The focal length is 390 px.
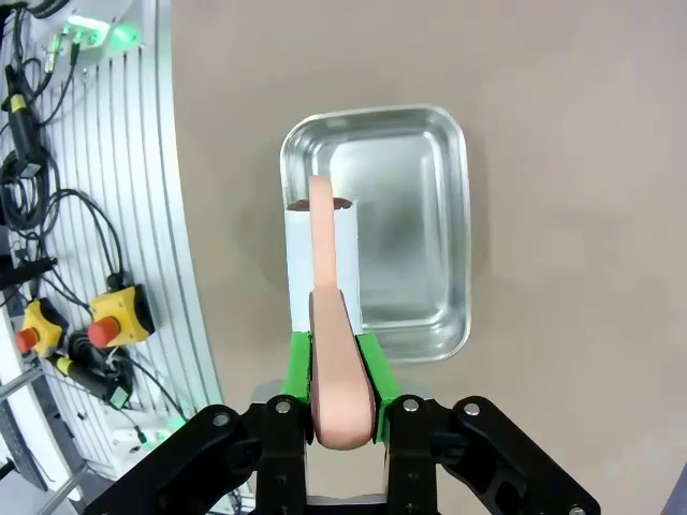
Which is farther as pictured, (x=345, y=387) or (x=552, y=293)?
(x=552, y=293)

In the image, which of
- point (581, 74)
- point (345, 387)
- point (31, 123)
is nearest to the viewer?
point (345, 387)

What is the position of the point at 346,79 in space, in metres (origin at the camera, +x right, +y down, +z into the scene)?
(0.001, -0.151, 0.296)

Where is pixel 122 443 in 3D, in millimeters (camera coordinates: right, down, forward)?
(-407, 329, 576)

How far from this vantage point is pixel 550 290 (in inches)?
12.20

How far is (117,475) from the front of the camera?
657 mm

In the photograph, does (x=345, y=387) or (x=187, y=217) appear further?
(x=187, y=217)

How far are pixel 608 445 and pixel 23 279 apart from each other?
800 millimetres

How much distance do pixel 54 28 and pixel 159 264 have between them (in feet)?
1.305

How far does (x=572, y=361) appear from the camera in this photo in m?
0.320

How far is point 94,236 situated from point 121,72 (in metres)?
0.258

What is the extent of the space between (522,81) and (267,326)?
0.314 meters

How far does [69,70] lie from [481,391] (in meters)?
0.709

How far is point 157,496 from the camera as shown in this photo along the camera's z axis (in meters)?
0.071

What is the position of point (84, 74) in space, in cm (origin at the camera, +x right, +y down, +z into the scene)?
(-41.7, -30.2, 46.8)

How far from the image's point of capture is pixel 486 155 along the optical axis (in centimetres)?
29.4

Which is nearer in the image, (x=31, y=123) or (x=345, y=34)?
(x=345, y=34)

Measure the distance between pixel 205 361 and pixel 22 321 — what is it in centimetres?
44.3

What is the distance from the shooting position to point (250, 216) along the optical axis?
1.096 ft

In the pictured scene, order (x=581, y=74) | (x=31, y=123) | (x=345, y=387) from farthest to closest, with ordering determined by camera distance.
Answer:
(x=31, y=123) > (x=581, y=74) > (x=345, y=387)

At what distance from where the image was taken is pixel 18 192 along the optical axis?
0.523 meters

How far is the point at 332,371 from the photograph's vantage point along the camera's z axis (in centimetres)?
11.9

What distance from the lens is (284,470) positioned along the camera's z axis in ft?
0.264
